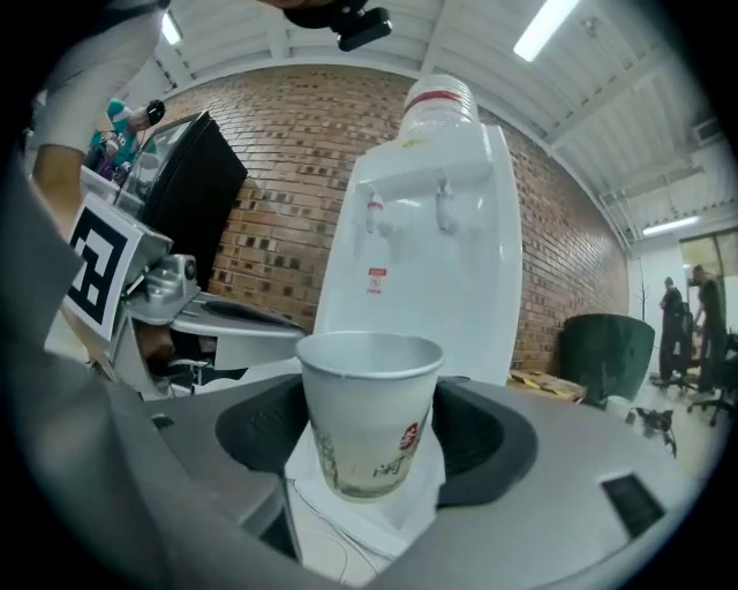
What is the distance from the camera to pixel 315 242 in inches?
28.27

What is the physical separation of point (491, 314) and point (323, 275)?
2.100 feet

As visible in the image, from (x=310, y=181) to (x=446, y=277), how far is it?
0.812 meters

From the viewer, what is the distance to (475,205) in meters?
0.208

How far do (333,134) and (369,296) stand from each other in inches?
40.08

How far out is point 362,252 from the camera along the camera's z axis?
0.309 meters

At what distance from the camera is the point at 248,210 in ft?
2.254

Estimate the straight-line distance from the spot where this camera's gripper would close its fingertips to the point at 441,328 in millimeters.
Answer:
150

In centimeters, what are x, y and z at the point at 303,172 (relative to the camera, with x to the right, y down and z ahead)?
(-32.3, -58.0, 73.0)

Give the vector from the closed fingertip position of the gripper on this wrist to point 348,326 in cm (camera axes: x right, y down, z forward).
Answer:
(-2.9, 1.1, 18.9)

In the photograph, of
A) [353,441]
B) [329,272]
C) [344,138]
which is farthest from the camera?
[344,138]

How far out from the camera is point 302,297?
2.292ft

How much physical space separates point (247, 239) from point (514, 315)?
922 mm

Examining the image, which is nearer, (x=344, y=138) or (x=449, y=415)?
(x=449, y=415)

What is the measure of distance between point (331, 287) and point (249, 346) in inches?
8.06

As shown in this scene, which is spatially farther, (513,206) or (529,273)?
(529,273)

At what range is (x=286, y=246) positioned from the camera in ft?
2.302

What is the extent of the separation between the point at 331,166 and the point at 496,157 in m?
0.803

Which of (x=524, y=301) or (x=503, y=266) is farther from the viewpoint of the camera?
(x=524, y=301)

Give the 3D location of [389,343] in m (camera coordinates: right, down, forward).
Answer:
(0.011, 0.031, 0.096)

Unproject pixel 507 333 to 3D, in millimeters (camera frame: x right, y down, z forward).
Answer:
(146, 46, 152)

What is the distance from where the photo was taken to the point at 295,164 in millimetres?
728

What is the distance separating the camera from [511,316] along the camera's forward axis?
0.153 m

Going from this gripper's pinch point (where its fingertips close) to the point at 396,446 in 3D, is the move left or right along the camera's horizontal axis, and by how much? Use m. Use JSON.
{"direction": "right", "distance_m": 0.019}

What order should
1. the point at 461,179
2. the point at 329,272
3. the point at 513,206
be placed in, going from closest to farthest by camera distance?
the point at 513,206 < the point at 461,179 < the point at 329,272

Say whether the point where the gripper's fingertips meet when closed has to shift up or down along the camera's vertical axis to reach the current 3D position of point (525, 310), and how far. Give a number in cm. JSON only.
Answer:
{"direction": "down", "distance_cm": 7.3}

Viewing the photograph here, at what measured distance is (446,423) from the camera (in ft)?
0.211
